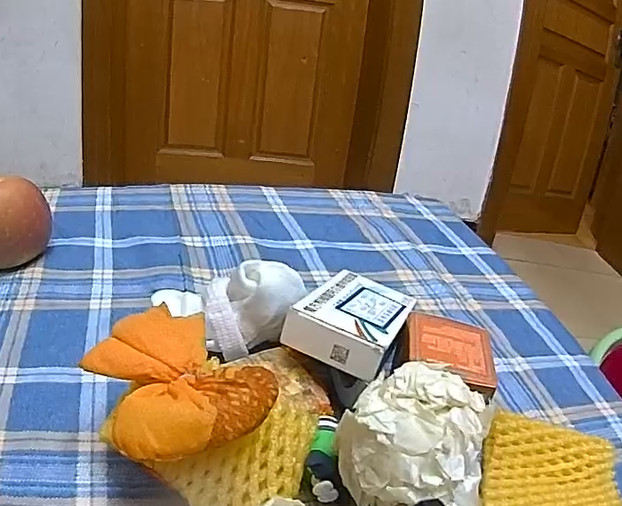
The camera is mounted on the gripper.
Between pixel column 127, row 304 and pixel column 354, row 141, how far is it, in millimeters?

1639

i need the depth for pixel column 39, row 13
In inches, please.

51.7

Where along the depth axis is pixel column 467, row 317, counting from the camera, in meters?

0.372

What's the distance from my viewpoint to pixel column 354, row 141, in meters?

1.877

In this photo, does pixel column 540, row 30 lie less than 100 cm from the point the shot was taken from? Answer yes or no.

no

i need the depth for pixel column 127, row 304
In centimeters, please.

31.5

